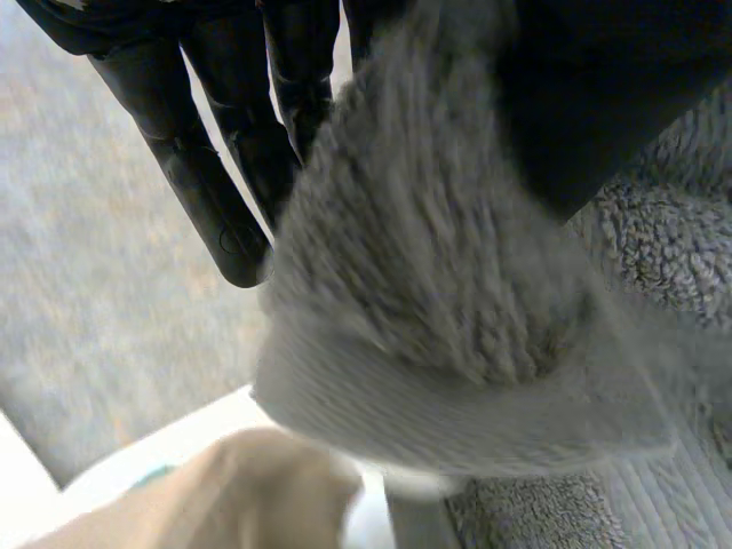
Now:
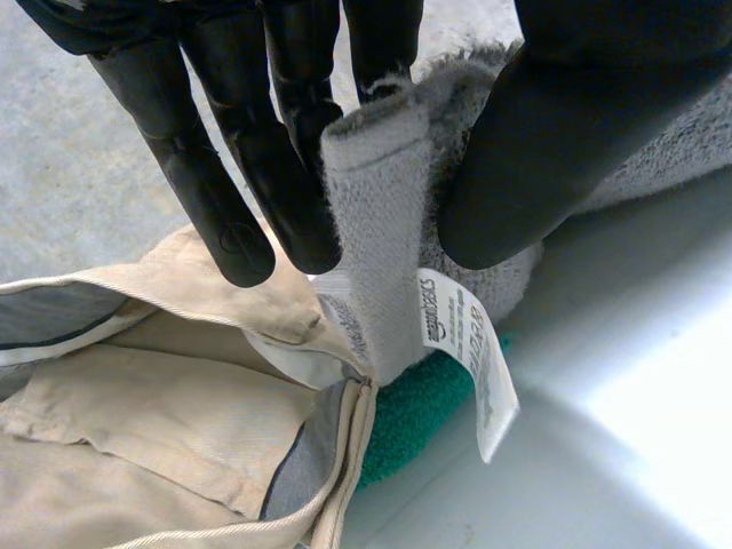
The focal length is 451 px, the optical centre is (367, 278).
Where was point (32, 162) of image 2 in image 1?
[68, 217]
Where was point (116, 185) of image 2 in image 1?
[150, 257]
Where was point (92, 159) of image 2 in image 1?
[132, 224]
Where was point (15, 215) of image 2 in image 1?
[33, 268]
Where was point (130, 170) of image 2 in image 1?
[170, 244]
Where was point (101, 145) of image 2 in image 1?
[146, 212]
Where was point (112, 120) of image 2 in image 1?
[165, 188]
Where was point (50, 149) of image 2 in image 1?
[92, 206]
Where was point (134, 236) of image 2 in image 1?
[155, 314]
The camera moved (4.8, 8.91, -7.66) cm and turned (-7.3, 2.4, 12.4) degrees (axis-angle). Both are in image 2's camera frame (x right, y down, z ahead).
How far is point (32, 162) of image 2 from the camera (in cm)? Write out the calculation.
Match in image 1: (68, 217)
Lens distortion: small
With the camera's turn undone = (68, 217) rotated by (7.3, -2.4, -12.4) degrees = (22, 227)
Parallax in y = 227 - 162 = 65 px
Pixels from centre = 227 - 278 = -51 px
Depth = (focal length × move down - pixels from centre × move ahead) / parallax = (451 × 8.91 - (-51) × (-7.66)) / 65 = (4018.41 - 390.66) / 65 = 3627.75 / 65 = 55.8 cm
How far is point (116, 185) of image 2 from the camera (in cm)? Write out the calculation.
Match in image 1: (150, 257)
Lens distortion: small
With the camera's turn undone = (150, 257) rotated by (7.3, -2.4, -12.4) degrees = (119, 249)
Parallax in y = 249 - 185 = 64 px
Pixels from centre = 249 - 278 = -29 px
Depth = (focal length × move down - pixels from centre × move ahead) / parallax = (451 × 8.91 - (-29) × (-7.66)) / 64 = (4018.41 - 222.14) / 64 = 3796.27 / 64 = 59.3 cm
